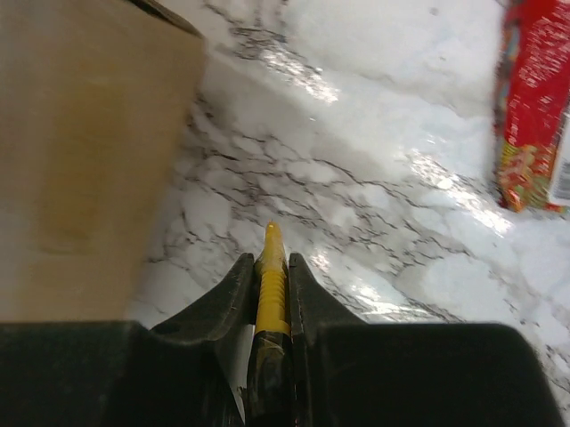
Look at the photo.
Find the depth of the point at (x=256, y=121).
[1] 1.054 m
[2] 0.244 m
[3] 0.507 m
2
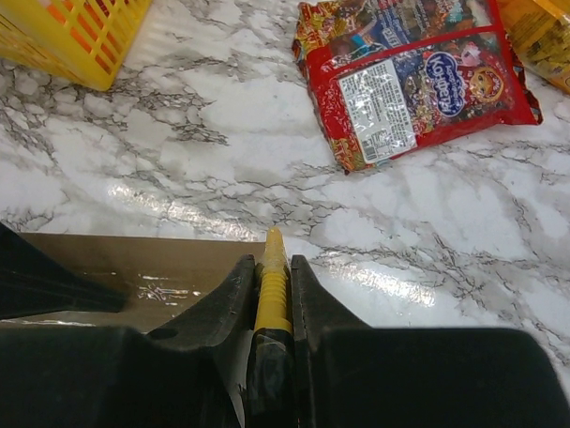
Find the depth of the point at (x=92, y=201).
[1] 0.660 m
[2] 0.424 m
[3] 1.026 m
2
